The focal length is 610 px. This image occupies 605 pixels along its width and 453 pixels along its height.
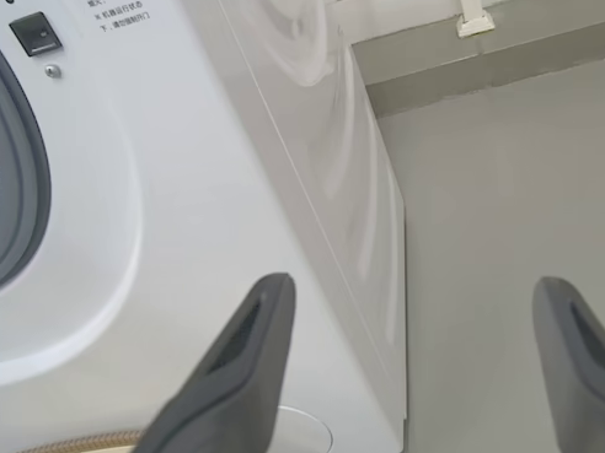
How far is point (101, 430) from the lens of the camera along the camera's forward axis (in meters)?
0.554

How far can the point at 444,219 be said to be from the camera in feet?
2.574

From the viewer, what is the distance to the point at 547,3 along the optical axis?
103.8cm

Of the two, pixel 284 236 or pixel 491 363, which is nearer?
pixel 284 236

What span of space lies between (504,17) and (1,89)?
0.920 metres

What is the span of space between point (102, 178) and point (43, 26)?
0.327 feet

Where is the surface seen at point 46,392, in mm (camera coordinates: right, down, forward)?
(-205, 134, 529)

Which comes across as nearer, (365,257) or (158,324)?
(158,324)

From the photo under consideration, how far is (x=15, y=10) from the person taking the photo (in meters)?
0.345

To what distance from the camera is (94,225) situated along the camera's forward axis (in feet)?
1.424

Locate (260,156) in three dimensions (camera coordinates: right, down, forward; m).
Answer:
(-0.024, -0.042, 0.367)

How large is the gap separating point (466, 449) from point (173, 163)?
35.8 centimetres

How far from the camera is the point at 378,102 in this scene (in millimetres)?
1022

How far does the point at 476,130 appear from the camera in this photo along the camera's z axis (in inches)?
36.60

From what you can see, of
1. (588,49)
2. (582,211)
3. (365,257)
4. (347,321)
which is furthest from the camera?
(588,49)

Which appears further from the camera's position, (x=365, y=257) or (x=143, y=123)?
(x=365, y=257)

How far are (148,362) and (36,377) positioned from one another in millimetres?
98

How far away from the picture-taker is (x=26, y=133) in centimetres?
39.5

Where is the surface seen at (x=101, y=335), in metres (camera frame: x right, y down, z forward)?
(-0.146, 0.080, 0.476)

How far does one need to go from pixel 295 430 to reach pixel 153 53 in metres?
0.332

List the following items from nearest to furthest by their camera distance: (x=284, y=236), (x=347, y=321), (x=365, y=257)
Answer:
(x=284, y=236) < (x=347, y=321) < (x=365, y=257)

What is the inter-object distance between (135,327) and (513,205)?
49.7cm

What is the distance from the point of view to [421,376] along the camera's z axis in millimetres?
606
